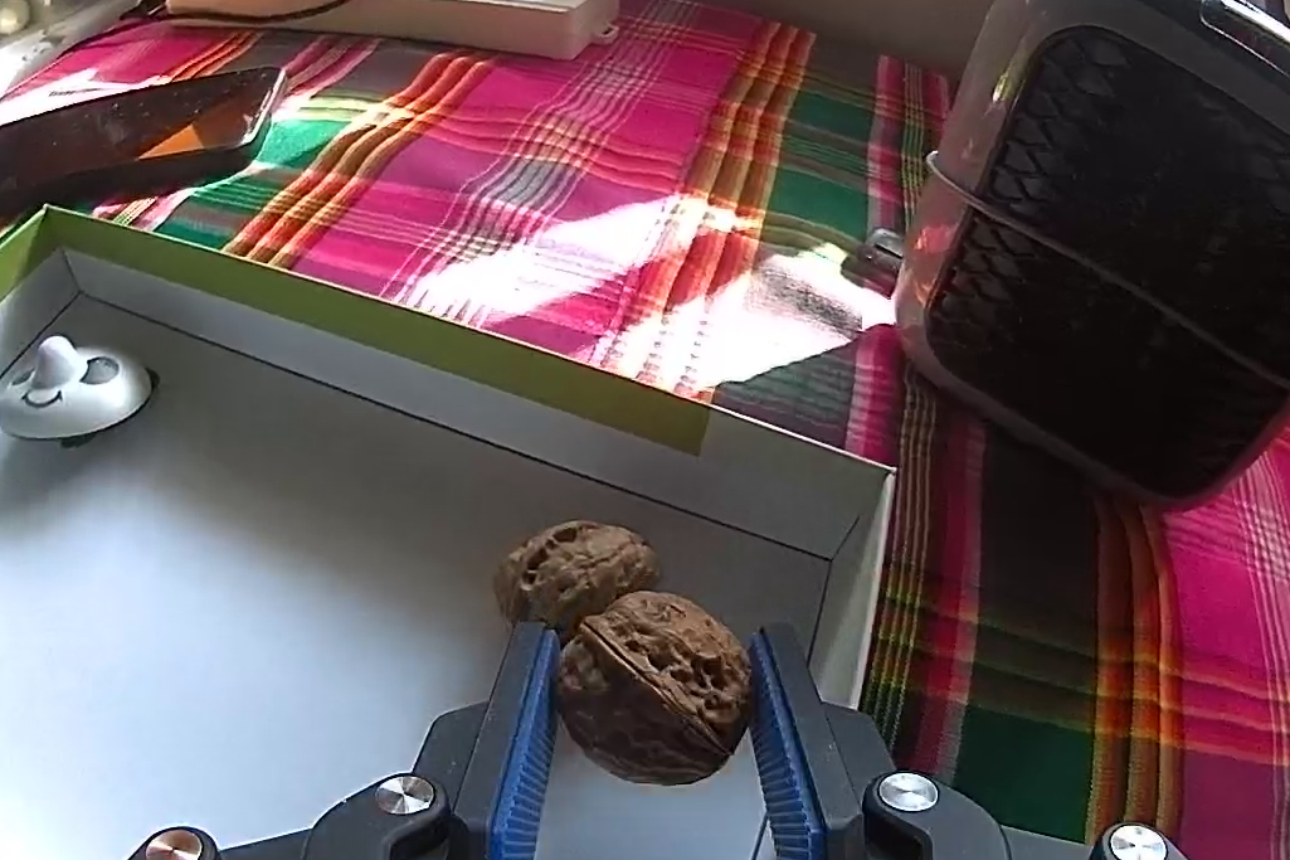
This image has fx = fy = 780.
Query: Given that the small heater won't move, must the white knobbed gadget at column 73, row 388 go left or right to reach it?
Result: right
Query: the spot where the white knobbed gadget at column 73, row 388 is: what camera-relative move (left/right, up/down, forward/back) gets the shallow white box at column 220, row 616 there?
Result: left: 4.7 cm; up: 4.9 cm; forward: 0.4 cm
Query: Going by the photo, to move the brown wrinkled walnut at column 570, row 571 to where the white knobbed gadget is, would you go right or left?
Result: left
